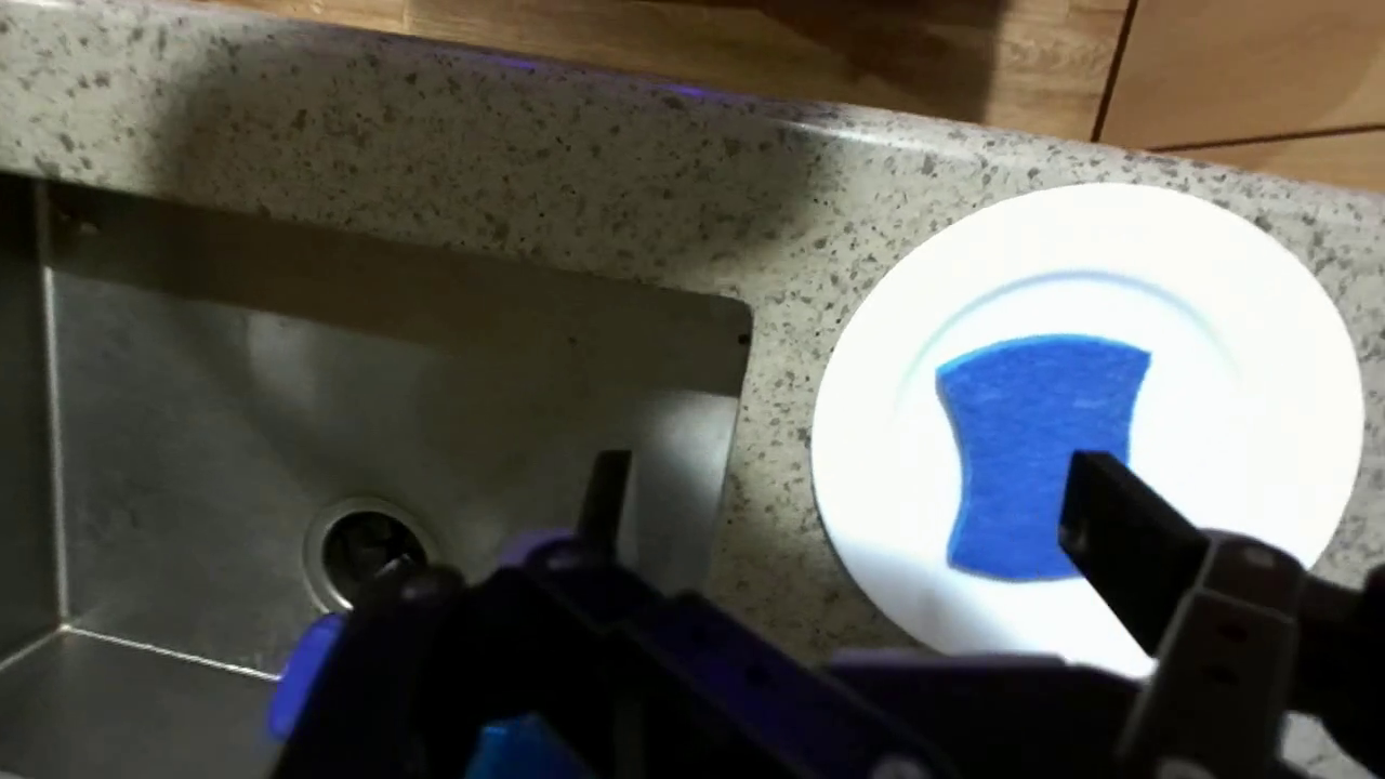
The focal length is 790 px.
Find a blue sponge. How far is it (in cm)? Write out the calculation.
Location: (1028, 454)
Edge pixels: (1043, 337), (1043, 579)
Size in pixels = 579 - 337 = 242 px
Actual size ≈ 11.0 cm
Depth = focal length * actual size / size in pixels = 790 * 11.0 / 242 = 35.9 cm
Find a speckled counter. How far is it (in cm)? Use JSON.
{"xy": [487, 141], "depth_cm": 36.1}
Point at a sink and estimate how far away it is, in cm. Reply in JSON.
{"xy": [465, 356], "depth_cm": 55.2}
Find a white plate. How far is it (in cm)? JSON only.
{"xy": [1255, 378], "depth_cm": 33.4}
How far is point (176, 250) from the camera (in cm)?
56.6
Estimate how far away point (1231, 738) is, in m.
0.073
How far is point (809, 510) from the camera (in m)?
0.380
